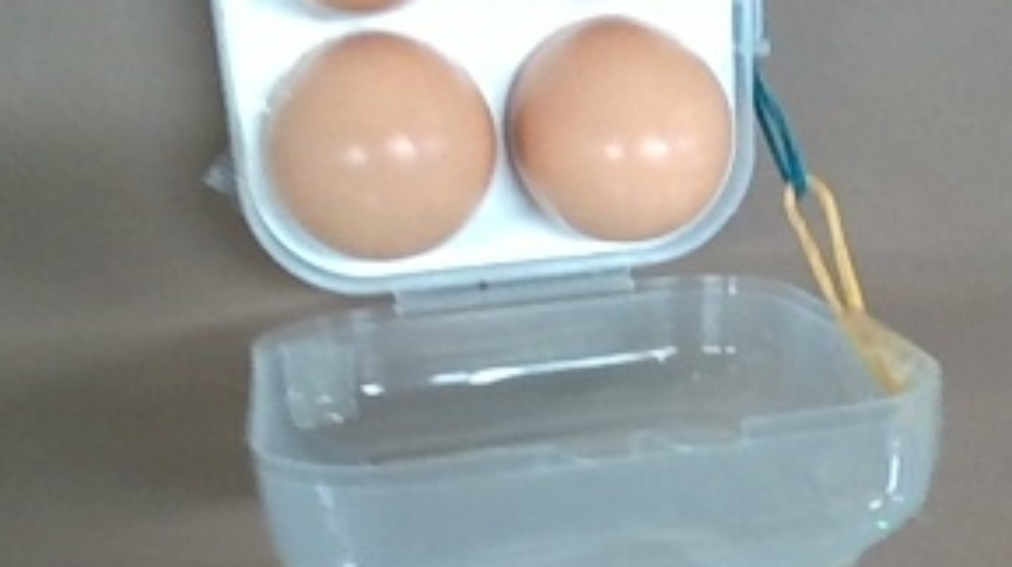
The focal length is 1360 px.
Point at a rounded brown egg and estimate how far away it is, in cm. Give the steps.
Pixel: (621, 124)
Edges: (509, 129), (730, 129)
Span in the image = 730 - 509 = 221 px
Actual span ≈ 4.1 cm
Distance = focal length · actual span / span in the image = 1360 · 4.1 / 221 = 25.2 cm
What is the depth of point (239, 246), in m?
0.289
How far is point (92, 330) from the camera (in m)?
0.287
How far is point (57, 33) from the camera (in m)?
0.266
